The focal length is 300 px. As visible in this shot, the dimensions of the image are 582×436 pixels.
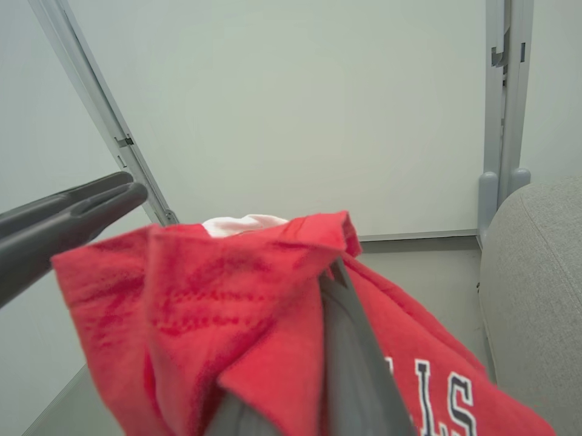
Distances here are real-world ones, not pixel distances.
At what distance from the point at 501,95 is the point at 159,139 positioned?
90.1 centimetres

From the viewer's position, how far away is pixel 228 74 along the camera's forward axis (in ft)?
2.443

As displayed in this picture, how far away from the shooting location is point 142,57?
0.785m

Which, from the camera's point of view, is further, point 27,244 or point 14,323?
point 14,323

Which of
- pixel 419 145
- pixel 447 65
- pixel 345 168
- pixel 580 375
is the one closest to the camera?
pixel 580 375

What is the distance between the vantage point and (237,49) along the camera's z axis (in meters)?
0.707

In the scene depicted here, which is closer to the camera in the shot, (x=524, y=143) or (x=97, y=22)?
(x=524, y=143)

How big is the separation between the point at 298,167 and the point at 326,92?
8.24 inches

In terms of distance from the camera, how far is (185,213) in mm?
1040

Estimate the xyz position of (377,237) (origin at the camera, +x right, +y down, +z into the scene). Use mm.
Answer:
(255, 57, 861)

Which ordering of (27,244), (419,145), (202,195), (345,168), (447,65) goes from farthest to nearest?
(202,195)
(345,168)
(419,145)
(447,65)
(27,244)

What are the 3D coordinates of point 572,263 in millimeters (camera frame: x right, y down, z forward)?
(284, 46, 282)

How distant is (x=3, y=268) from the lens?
0.389 feet

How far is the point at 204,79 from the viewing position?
770 mm

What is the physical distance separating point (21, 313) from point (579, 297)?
0.935m

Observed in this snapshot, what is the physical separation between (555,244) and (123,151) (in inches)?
40.65

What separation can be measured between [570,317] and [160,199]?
1.055m

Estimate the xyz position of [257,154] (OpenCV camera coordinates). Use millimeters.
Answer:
(-93, -178, 840)

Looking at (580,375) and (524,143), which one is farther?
(524,143)

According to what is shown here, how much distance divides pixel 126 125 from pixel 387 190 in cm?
80.5

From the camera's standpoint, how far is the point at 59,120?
0.705 meters

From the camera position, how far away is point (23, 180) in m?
0.639

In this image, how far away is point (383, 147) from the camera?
72.6 cm
